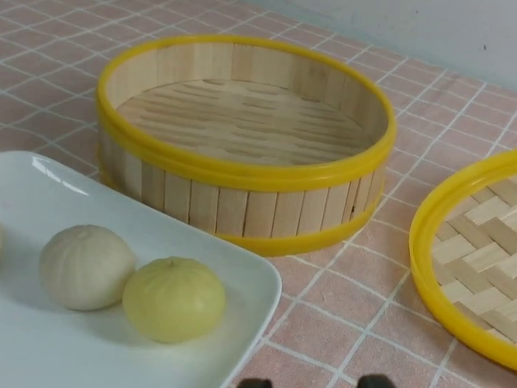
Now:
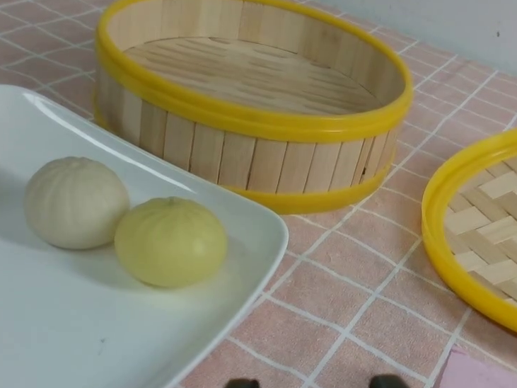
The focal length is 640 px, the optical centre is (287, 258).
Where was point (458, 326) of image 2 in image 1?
[444, 358]
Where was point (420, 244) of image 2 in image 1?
[409, 276]
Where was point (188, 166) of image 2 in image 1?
[187, 218]
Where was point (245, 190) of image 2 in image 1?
[241, 238]
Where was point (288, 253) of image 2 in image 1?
[284, 296]
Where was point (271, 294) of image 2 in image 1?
[269, 338]
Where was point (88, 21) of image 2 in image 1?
[89, 68]
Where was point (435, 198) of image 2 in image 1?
[422, 229]
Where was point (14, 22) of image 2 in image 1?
[20, 75]
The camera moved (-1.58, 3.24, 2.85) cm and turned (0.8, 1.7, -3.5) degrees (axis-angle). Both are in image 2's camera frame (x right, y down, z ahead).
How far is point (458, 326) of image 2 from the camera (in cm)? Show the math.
In image 1: (444, 358)
Lens distortion: small
Corrected for the turn = (444, 358) rotated by (-0.8, -1.7, 3.5) degrees = (418, 375)
Shift in y = 375 - 326 = 49 px
Pixels from centre = 375 - 258 = 117 px
Depth = (focal length * move down - pixels from centre * move ahead) / shift = (640 * 3.24 - 117 * 2.85) / 49 = (2073.6 - 333.45) / 49 = 1740.15 / 49 = 35.5 cm
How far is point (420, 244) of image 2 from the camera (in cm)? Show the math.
In image 1: (409, 276)
Lens distortion: small
Corrected for the turn = (409, 276) rotated by (-0.8, -1.7, 3.5) degrees = (388, 292)
Shift in y = 292 - 244 = 48 px
Pixels from centre = 292 - 258 = 34 px
Depth = (focal length * move down - pixels from centre * move ahead) / shift = (640 * 3.24 - 34 * 2.85) / 48 = (2073.6 - 96.9) / 48 = 1976.7 / 48 = 41.2 cm
